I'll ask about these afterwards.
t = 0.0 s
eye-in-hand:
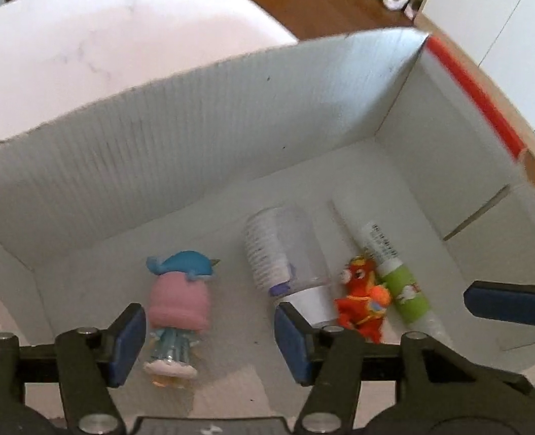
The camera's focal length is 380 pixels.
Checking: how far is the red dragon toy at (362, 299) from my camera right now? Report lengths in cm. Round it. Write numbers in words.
Twenty-two centimetres
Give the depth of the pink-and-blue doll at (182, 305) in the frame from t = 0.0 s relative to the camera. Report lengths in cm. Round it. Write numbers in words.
Nineteen centimetres
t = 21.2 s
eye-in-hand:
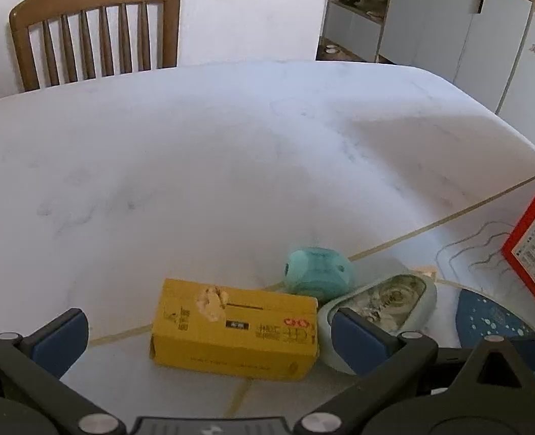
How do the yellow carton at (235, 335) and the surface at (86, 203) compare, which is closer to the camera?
The yellow carton at (235, 335)
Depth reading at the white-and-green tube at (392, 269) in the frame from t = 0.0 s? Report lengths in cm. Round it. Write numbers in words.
Twenty-four centimetres
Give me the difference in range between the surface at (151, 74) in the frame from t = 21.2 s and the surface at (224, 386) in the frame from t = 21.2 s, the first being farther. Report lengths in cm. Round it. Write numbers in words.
Twenty-two centimetres
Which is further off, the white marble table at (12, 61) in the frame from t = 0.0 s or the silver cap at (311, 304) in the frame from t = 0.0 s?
The white marble table
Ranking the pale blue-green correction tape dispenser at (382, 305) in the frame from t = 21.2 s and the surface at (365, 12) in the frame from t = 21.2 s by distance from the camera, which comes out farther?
The surface at (365, 12) in the frame from t = 21.2 s
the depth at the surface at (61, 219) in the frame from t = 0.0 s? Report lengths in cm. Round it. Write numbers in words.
Eighteen centimetres
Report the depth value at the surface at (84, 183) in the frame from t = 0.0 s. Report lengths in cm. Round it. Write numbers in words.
Seventeen centimetres
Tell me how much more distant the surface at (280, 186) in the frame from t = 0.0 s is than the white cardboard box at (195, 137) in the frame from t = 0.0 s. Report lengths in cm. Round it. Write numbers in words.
Seven centimetres
